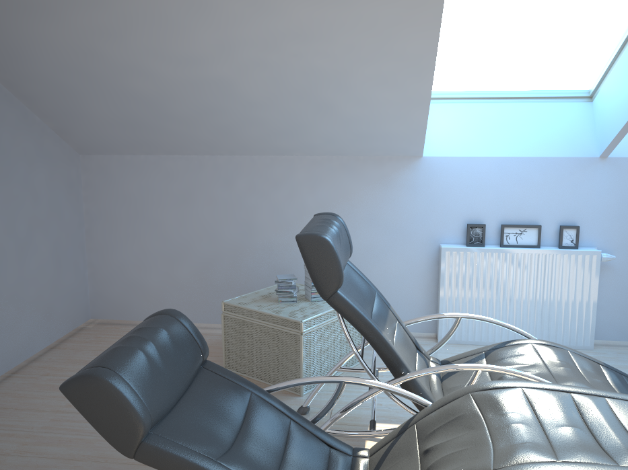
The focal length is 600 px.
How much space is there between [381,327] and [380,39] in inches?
62.7

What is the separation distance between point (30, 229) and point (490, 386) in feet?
11.5

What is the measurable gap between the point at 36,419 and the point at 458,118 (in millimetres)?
3711

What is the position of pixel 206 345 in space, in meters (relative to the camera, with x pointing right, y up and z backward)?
(-0.46, -0.48, -2.57)

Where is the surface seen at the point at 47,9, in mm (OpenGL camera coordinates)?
(-1459, 1238, -3246)

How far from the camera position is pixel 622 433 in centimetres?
207

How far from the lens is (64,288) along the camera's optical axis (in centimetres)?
491

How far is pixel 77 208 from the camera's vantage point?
16.6 ft

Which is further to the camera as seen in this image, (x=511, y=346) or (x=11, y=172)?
(x=11, y=172)

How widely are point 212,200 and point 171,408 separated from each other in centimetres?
299

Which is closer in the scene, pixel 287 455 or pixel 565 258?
pixel 287 455

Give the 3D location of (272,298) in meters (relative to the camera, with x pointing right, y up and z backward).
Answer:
(-0.30, -0.46, -4.34)

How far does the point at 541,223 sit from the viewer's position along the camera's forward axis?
4713mm

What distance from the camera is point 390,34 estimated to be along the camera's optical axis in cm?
329

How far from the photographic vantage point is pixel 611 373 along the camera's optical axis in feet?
10.5

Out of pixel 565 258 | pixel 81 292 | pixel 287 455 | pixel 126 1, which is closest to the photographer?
pixel 287 455

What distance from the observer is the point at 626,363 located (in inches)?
175

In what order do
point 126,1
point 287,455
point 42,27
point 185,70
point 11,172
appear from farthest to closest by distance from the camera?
point 11,172 → point 185,70 → point 42,27 → point 126,1 → point 287,455

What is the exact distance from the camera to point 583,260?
460cm

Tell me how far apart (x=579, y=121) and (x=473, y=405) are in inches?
126

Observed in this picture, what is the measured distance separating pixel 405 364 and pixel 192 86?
7.54 ft

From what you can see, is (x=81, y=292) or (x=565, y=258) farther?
(x=81, y=292)

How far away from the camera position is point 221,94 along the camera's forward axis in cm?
400
